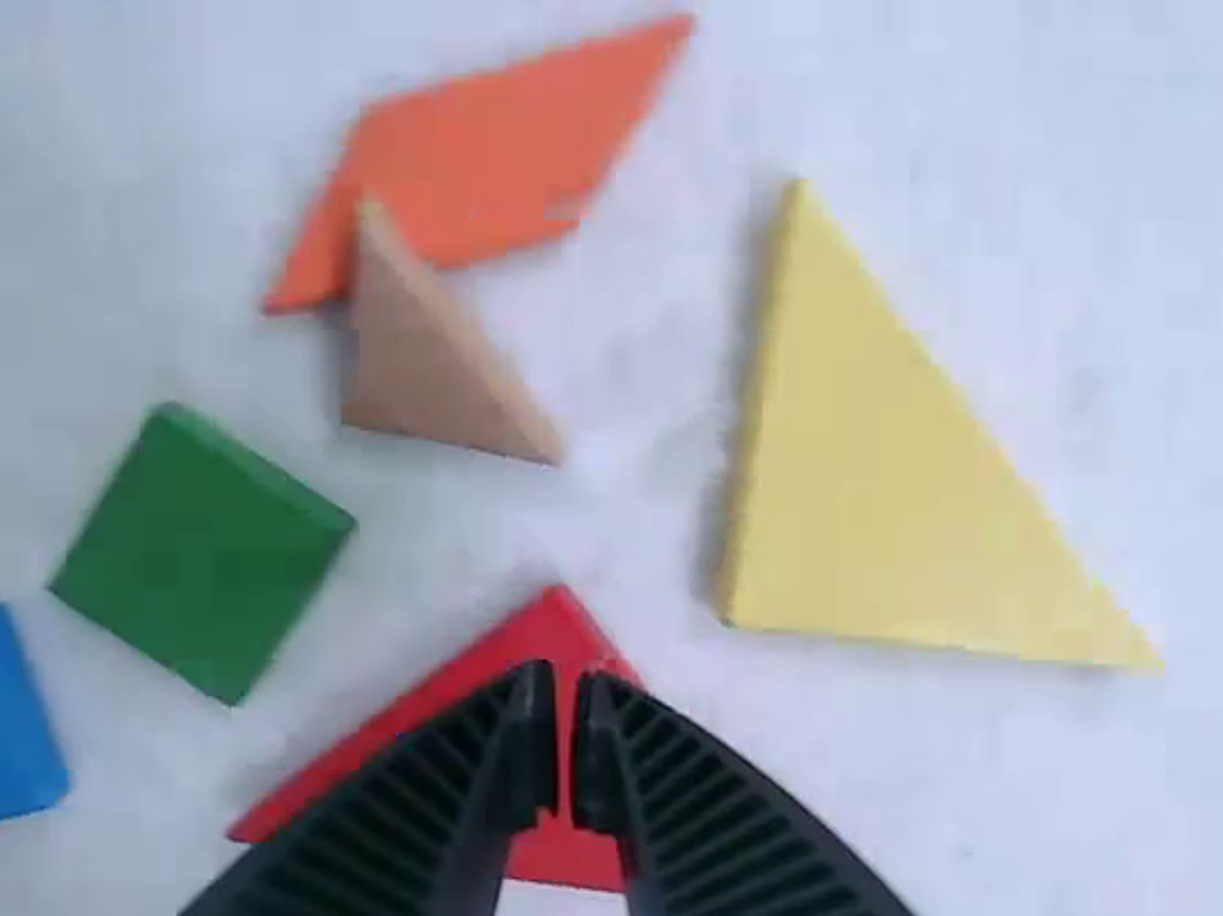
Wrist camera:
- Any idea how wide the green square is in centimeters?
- 3.4cm
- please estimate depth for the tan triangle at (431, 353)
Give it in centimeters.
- 15.5cm
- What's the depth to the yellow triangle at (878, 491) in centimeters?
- 15.5cm
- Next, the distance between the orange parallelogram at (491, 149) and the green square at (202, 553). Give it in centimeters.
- 7.5cm
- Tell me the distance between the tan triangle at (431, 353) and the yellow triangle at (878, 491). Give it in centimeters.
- 7.0cm
